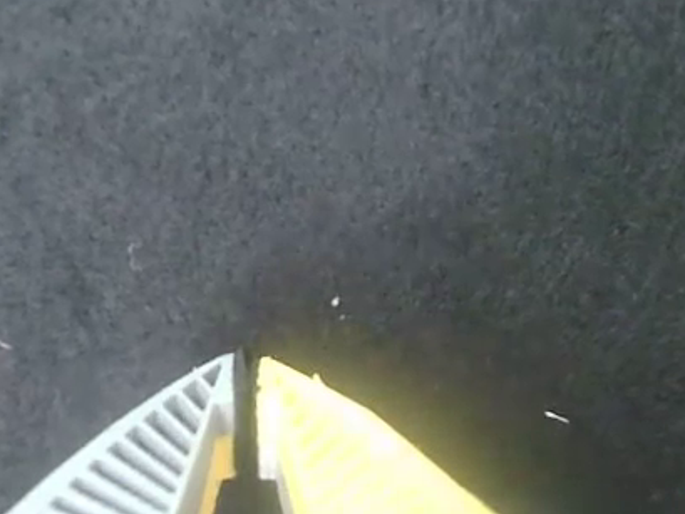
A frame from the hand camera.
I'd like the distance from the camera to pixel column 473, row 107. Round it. 13 cm
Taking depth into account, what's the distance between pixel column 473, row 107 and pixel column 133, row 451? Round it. 8 cm
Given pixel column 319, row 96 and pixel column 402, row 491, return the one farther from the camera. Pixel column 319, row 96
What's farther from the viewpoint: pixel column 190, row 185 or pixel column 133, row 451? Pixel column 190, row 185
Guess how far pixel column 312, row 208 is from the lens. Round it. 13 cm
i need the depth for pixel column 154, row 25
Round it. 13 cm
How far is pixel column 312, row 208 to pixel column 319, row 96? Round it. 2 cm
